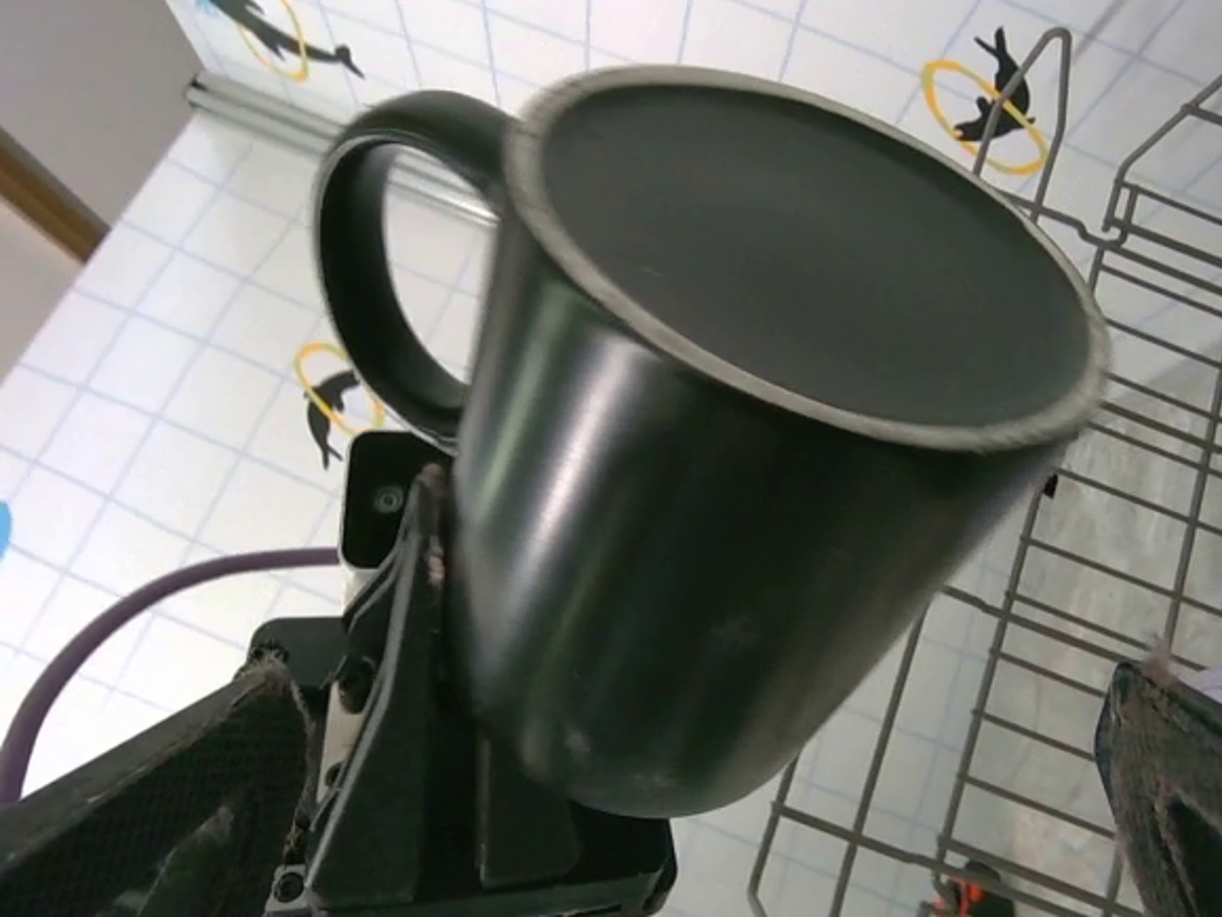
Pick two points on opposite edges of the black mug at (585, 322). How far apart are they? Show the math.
Real size ≈ 10.8 cm
Endpoints: (359, 118), (912, 618)
Size in pixels = √((912 − 359)² + (618 − 118)²) = 746 px
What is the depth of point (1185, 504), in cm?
56.2
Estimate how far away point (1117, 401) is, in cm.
72.2
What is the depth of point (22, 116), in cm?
174.1
